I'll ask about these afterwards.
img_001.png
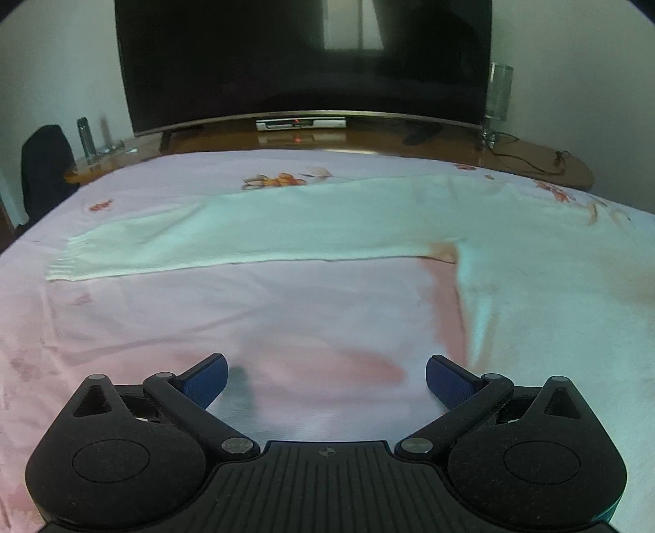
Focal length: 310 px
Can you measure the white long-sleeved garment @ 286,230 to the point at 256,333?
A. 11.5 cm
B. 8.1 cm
A
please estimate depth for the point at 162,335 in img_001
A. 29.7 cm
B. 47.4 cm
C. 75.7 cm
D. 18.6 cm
D
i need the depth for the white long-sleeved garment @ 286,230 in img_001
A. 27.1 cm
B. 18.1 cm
A
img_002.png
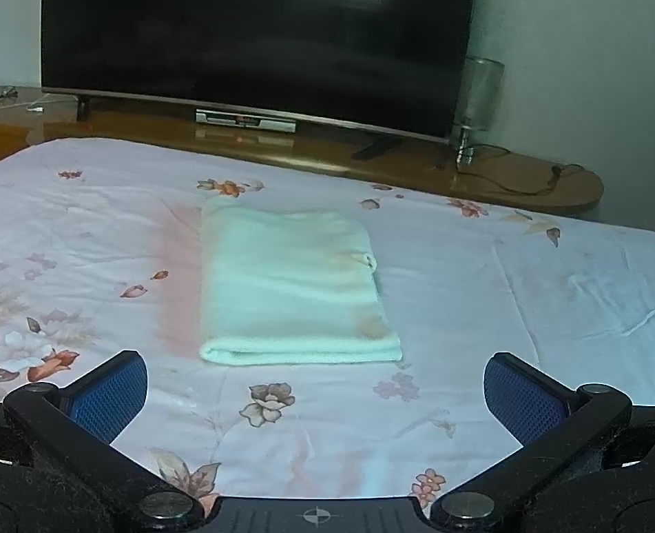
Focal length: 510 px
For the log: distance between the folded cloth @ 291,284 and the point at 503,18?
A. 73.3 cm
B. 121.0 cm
B
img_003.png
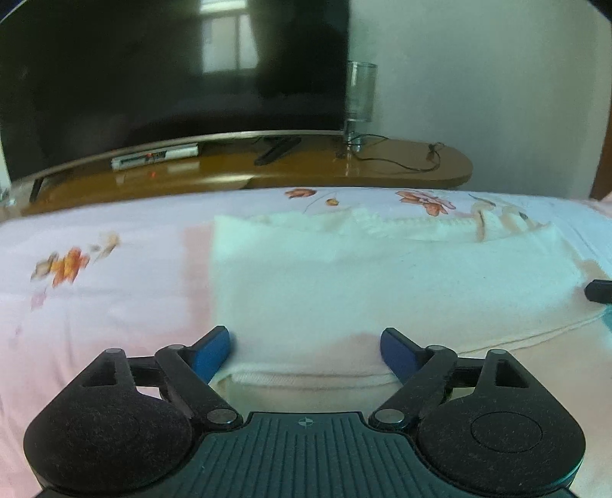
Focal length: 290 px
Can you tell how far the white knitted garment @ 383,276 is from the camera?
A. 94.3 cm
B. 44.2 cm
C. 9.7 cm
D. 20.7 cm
D
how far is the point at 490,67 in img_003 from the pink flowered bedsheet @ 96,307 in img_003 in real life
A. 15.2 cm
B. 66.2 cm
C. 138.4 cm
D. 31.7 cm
C
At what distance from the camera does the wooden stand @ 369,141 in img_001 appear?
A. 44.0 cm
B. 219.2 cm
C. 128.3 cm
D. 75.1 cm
D
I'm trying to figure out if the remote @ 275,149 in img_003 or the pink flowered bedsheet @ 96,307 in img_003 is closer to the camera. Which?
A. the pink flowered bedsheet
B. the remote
A
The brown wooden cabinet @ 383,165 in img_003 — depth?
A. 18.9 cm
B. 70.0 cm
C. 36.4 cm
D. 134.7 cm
B
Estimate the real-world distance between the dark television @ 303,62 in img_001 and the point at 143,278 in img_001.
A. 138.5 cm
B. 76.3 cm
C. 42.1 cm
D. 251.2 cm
B
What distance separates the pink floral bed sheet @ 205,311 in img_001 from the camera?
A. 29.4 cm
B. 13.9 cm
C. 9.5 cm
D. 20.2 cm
D
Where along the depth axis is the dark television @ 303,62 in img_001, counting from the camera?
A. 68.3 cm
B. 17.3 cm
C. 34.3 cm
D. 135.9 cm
A
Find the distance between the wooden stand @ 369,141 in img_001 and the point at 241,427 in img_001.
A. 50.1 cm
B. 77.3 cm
B
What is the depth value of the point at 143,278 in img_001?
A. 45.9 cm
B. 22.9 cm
B
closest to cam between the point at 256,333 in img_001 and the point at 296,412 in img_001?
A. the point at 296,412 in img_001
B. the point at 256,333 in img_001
A
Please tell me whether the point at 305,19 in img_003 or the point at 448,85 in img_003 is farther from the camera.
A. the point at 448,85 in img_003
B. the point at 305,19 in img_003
A
